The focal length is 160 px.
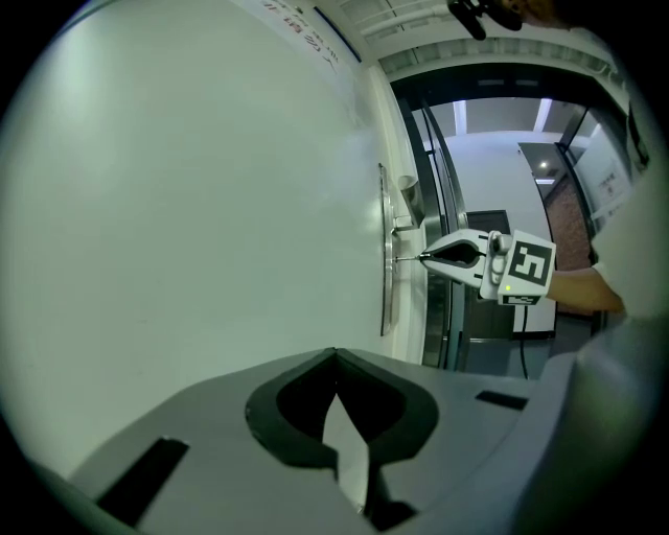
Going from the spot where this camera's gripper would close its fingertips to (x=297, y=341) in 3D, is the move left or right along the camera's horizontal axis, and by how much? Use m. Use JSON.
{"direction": "left", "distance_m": 0.034}

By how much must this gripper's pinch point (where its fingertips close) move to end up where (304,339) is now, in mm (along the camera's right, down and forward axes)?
(-30, 2, 5)

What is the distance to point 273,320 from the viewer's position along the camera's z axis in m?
0.094

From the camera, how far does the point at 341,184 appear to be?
16.6 centimetres

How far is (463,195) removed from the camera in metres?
2.486

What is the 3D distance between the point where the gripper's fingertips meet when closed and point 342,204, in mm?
136

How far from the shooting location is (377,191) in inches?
10.29

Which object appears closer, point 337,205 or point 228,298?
point 228,298

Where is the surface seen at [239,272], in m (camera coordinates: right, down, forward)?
(-0.051, 0.002, 0.079)

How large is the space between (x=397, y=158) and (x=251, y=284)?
0.463m

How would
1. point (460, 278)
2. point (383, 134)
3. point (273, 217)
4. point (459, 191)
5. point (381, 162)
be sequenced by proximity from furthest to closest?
point (459, 191) > point (383, 134) > point (381, 162) > point (460, 278) > point (273, 217)

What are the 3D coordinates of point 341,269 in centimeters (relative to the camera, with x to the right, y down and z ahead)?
(0.8, 0.1, 16.0)

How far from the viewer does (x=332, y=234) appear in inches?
5.94

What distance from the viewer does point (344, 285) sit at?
0.538 ft

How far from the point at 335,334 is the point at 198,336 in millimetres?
115

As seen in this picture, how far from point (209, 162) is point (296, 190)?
63mm

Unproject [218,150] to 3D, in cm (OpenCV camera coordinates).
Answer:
(-6.5, -6.7, 6.6)

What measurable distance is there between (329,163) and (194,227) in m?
0.143

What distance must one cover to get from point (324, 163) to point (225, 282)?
14.2 centimetres

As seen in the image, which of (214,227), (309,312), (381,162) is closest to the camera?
(214,227)

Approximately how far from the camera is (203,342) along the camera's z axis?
60 millimetres

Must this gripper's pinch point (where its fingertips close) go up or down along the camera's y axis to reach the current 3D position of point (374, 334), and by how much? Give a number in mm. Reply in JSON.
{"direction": "down", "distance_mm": 49}

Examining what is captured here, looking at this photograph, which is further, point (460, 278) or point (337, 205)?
point (460, 278)

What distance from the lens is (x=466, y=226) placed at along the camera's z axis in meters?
0.503

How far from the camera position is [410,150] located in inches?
15.90

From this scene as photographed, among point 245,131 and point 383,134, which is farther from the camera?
point 383,134
